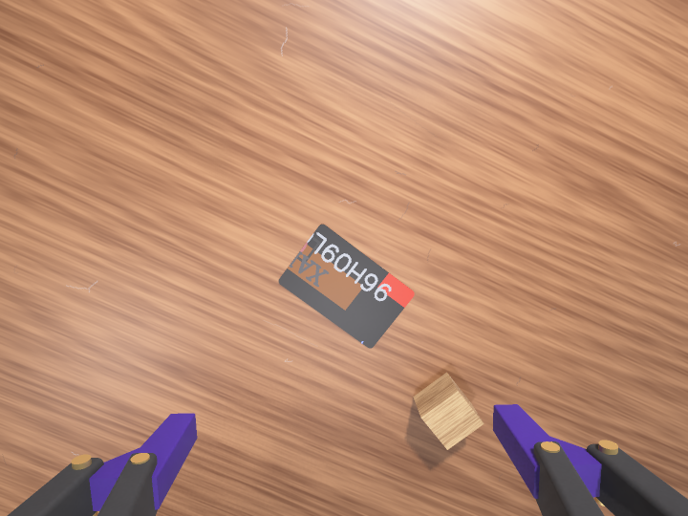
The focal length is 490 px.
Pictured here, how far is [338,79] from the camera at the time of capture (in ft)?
1.075

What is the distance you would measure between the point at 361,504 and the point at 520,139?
0.301 m

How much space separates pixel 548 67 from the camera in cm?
33.0

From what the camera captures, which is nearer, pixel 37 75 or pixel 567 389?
pixel 37 75

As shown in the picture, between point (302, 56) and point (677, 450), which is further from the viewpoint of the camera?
point (677, 450)

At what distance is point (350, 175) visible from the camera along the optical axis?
33.9 cm

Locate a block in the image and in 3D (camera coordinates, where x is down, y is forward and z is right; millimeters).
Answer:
(447, 411), at (106, 337, 72)

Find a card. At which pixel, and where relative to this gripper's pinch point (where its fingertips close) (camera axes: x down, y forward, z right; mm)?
(346,286), offset (-32, 196, 1)

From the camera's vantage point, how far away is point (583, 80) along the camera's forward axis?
13.07 inches

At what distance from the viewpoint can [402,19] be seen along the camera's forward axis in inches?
12.68

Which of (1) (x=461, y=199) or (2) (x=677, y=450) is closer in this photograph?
(1) (x=461, y=199)

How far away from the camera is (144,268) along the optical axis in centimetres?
34.6

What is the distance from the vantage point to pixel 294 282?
35.0 centimetres

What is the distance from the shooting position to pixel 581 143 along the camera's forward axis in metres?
0.339

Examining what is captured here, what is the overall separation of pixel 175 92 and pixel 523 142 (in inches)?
9.47

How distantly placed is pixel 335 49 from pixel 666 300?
301mm

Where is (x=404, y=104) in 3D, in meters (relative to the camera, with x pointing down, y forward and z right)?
(-0.105, 0.331, 0.041)

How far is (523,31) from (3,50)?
0.344 metres

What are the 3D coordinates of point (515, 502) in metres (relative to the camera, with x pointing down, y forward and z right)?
(0.194, 0.386, 0.137)
